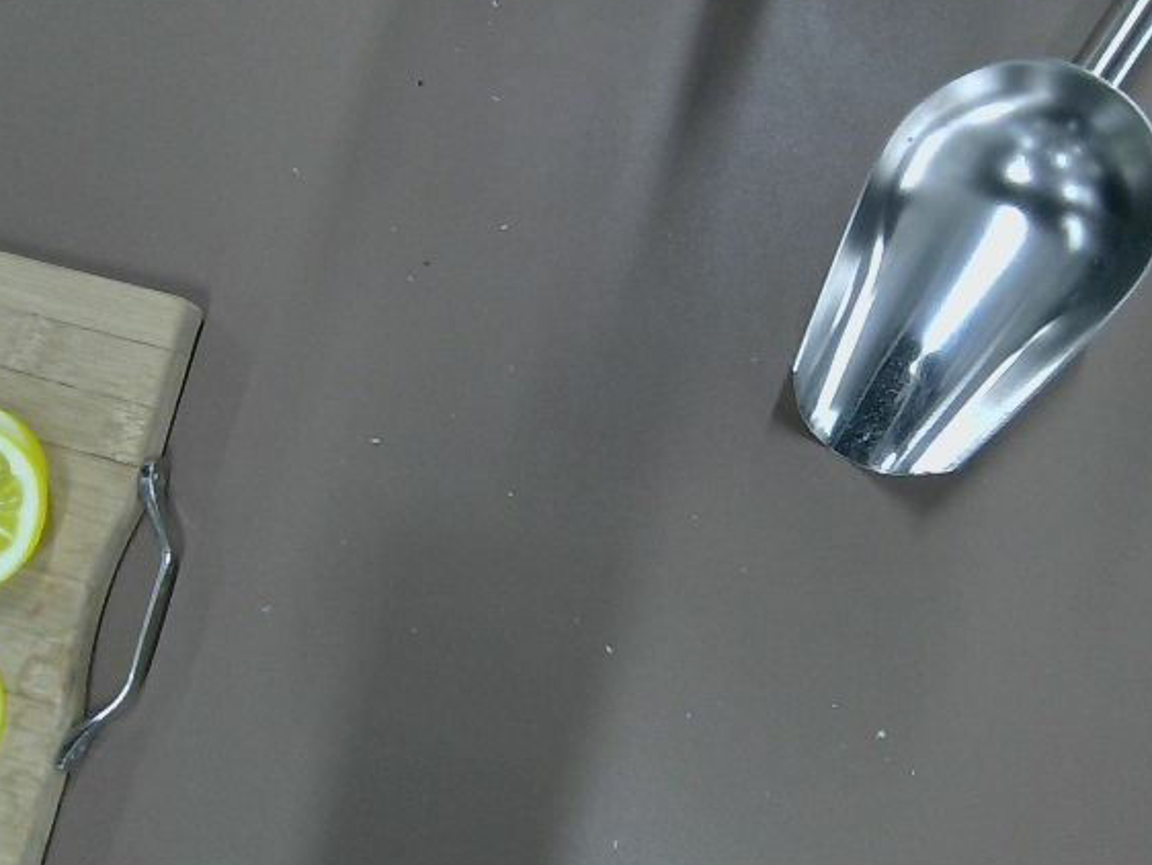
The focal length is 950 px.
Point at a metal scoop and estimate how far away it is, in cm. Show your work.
Position in the image: (1005, 226)
Edge pixels: (902, 122), (1121, 301)
Size in the image = √((1121 − 902)² + (301 − 122)²) = 283 px
Physical size ≈ 9.7 cm
Depth = focal length × physical size / size in the image = 950 × 9.7 / 283 = 32.6 cm
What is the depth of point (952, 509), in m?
0.349
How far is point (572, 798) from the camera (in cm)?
34.4
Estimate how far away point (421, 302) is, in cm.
36.5
